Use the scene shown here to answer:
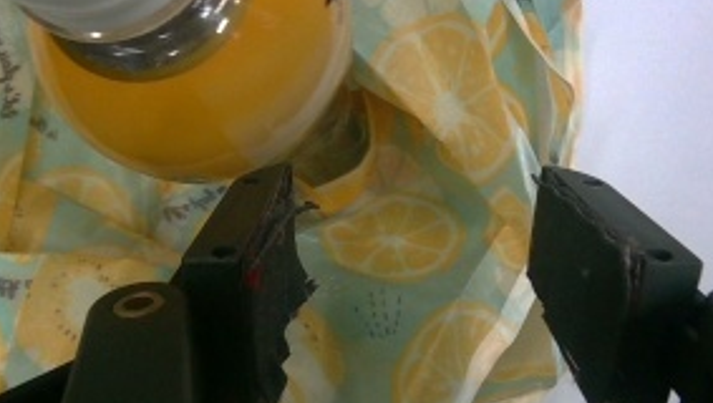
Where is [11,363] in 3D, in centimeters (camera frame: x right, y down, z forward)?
(-9.9, 4.6, 15.8)

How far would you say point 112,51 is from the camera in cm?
7.9

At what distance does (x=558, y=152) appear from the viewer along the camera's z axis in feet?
0.560

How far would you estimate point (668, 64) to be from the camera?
0.215 m

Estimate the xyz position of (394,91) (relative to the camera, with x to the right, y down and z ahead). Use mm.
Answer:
(11, -32, 157)

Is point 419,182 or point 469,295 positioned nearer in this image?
point 469,295

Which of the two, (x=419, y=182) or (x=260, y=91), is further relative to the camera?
(x=419, y=182)

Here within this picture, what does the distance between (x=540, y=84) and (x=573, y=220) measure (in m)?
0.100

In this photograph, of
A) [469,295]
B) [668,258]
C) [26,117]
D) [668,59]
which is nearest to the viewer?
[668,258]

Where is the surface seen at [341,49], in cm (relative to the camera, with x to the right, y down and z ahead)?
(-0.3, -2.9, 10.3)

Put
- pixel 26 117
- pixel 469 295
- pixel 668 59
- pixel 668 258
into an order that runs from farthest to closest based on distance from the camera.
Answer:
1. pixel 668 59
2. pixel 26 117
3. pixel 469 295
4. pixel 668 258

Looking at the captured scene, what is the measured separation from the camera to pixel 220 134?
9.4cm

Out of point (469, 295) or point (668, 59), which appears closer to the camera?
point (469, 295)

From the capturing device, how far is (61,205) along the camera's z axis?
0.206 m

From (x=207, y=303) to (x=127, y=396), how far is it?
0.064ft

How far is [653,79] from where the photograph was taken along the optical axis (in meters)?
0.215

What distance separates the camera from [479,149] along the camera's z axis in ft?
0.540

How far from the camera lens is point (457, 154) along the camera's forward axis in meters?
0.165

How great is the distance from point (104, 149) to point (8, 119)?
0.112 metres

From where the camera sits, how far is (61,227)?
200 millimetres

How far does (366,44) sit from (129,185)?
4.54 inches
